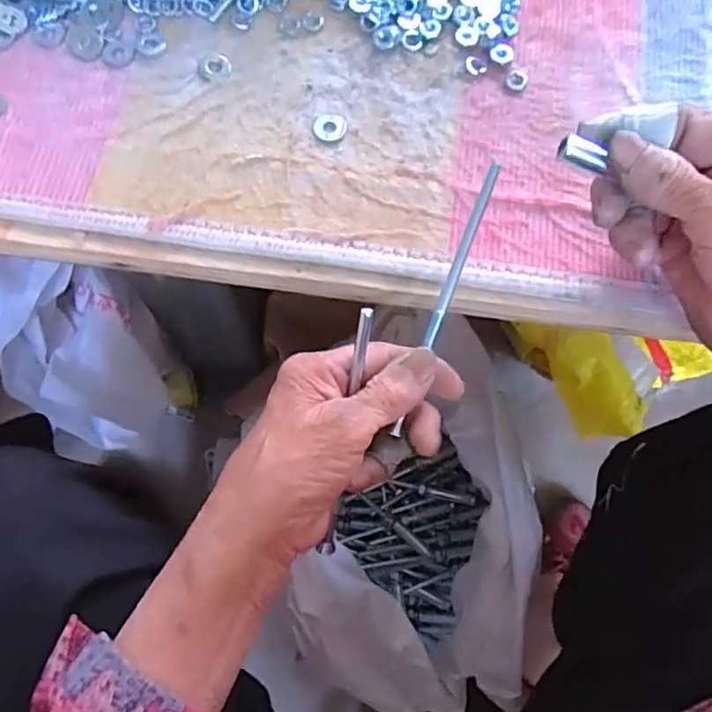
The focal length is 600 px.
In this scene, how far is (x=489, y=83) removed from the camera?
1.209 ft

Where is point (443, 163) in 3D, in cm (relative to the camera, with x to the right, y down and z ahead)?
(5.1, -11.2, 34.8)

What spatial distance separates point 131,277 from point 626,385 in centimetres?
51.1

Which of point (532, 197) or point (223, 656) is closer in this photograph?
point (223, 656)

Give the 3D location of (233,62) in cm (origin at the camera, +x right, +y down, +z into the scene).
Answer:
(-7.6, -18.2, 37.1)

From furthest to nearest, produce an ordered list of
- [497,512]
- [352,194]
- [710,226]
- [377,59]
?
[497,512], [377,59], [352,194], [710,226]

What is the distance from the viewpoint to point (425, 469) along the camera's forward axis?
2.111 ft

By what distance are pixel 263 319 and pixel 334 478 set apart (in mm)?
442

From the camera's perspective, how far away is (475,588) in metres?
0.496

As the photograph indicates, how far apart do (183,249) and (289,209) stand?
6.2cm

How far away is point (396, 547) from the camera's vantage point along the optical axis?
0.617 metres

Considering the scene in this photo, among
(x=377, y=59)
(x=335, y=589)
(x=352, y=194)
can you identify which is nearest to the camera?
(x=352, y=194)

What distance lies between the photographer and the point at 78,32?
376 millimetres

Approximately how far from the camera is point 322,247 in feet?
1.066

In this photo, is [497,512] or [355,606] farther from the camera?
[497,512]

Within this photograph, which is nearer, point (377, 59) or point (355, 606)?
point (377, 59)

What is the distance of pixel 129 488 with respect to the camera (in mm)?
354

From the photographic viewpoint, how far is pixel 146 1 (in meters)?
0.382

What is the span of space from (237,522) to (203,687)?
7.9 centimetres

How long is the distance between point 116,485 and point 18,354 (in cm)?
30.5

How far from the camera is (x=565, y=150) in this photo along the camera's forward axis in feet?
0.894

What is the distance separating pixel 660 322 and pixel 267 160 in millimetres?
236

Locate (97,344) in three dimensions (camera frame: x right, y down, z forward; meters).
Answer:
(-0.257, -0.012, 0.594)
